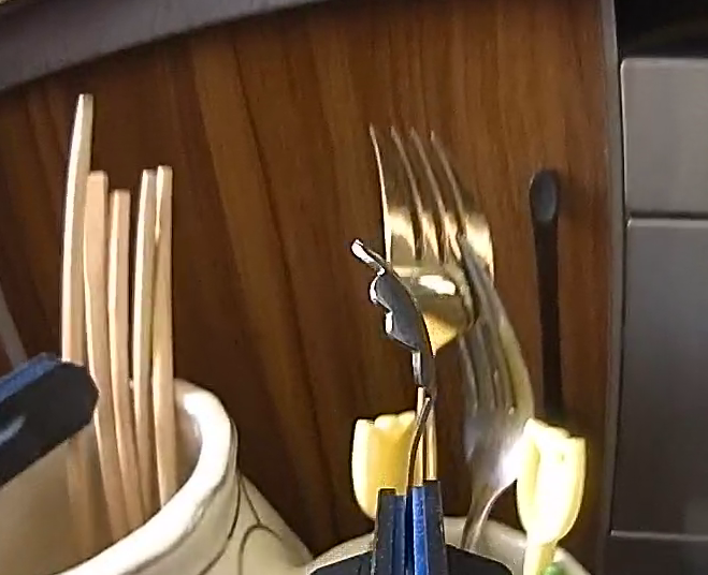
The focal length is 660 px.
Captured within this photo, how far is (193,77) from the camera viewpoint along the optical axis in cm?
34.8

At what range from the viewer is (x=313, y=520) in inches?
18.58

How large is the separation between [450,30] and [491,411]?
0.670ft

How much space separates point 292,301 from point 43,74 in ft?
0.69

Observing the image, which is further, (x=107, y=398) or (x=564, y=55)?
(x=564, y=55)

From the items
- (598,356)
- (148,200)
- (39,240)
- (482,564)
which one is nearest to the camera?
(482,564)

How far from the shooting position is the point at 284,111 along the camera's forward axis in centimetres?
33.8

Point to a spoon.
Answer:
(410, 324)

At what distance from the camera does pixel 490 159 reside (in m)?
0.31

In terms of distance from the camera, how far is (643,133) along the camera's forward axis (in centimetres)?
27.5

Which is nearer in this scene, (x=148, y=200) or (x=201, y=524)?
(x=201, y=524)

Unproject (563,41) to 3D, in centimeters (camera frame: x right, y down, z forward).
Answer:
(9.1, -11.2, 27.2)

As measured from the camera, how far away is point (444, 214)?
159 mm

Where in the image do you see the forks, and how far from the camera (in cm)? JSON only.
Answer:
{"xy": [476, 280], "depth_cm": 15.4}

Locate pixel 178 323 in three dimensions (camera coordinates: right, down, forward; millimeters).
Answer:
(-117, 23, 433)

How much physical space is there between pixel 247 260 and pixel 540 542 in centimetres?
28.5

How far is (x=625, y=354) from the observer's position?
0.32 metres

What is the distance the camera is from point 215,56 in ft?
1.11

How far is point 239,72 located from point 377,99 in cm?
7.8
